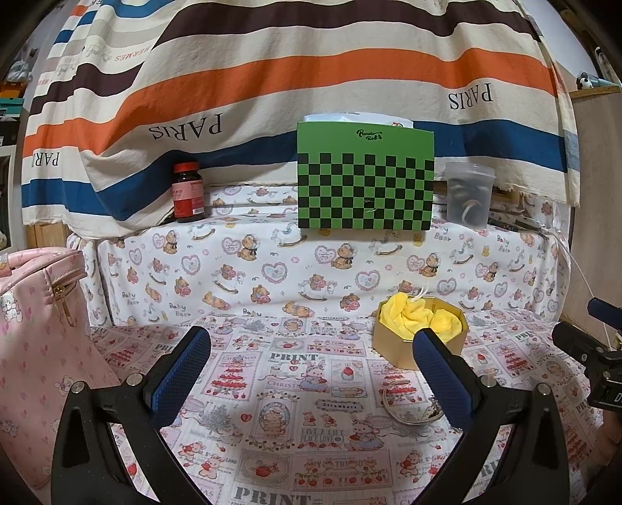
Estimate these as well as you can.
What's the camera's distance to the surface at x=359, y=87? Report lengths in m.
The range from the camera to the surface at x=359, y=87 is 0.325m.

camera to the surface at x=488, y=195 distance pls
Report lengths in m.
The estimated depth of the surface at x=488, y=195 from the camera is 0.301m.

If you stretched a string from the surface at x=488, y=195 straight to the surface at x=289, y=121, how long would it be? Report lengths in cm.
distance from the surface at x=488, y=195 to the surface at x=289, y=121 is roughly 35.8cm

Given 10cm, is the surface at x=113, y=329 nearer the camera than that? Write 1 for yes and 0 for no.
0

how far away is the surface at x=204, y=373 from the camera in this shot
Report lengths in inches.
From the viewpoint of this photo, the surface at x=204, y=373 is 8.9in away.

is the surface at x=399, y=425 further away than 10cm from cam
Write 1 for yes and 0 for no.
1

